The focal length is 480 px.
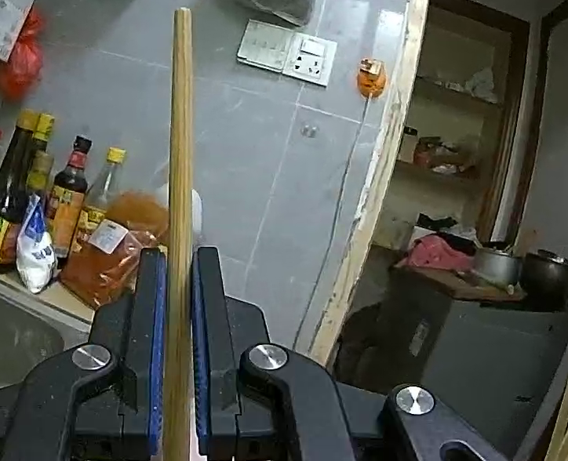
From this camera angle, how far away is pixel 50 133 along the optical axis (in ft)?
2.75

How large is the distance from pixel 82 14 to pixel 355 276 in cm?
73.5

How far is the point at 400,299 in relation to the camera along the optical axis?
1.58 meters

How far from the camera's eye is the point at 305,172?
85.7cm

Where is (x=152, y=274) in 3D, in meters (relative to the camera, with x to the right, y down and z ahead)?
(-0.029, 0.010, 0.105)

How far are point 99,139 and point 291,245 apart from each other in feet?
1.34

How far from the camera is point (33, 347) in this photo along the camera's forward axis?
1.946 feet

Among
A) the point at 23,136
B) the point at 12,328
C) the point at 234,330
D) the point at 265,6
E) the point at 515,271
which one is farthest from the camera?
the point at 515,271

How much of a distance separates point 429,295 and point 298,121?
78.7 centimetres

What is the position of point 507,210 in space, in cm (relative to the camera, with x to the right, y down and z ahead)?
(102.1, -4.6, 202.6)

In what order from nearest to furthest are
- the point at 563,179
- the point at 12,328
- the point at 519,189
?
the point at 12,328 < the point at 563,179 < the point at 519,189

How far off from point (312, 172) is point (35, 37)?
586 mm

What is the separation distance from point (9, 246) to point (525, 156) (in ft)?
6.68

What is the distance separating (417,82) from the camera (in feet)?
6.96

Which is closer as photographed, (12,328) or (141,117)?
(12,328)

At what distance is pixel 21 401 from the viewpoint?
0.07m

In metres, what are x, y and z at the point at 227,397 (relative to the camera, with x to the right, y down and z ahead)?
(-0.008, 0.028, 0.076)

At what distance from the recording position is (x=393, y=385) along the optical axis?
1.41 metres

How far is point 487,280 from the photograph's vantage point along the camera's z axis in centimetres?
149.8

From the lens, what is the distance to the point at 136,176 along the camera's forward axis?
849mm

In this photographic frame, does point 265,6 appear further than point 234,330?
Yes

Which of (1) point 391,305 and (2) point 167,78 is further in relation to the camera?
(1) point 391,305

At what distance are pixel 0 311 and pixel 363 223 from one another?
0.62 meters
